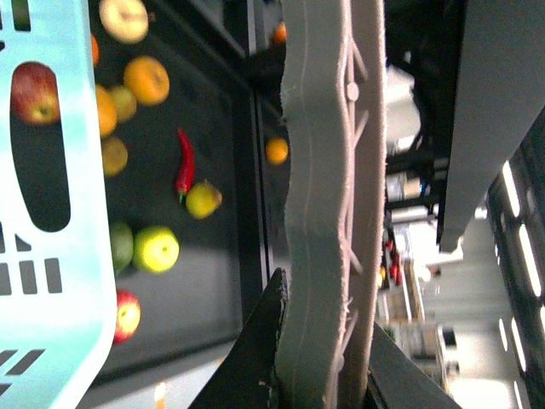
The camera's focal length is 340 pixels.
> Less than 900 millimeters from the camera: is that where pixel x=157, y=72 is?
yep
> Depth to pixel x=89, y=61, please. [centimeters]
~21.0 centimeters
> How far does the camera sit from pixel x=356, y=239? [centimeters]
~6.6 centimeters
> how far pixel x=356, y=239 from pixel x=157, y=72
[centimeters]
~66.0 centimeters
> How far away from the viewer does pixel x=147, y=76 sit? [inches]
~24.0 inches
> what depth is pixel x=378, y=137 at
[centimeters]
~6.6 centimeters
